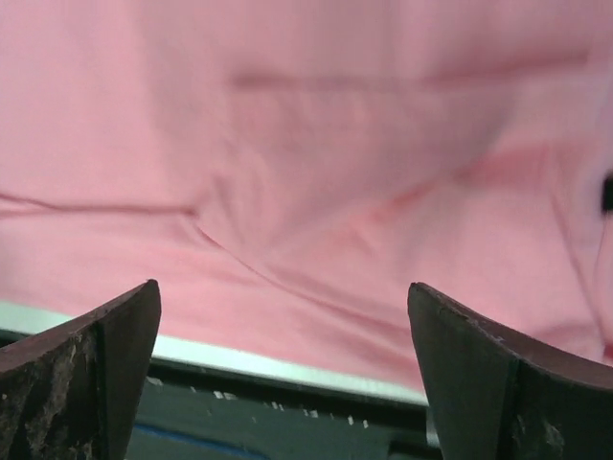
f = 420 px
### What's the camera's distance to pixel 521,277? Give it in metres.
0.200

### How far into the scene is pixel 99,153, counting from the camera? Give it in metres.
0.239

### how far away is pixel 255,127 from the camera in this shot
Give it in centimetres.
20.4

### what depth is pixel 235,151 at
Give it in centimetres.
21.4

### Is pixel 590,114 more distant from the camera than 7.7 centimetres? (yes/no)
Yes.

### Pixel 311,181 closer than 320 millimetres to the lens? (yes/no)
Yes.

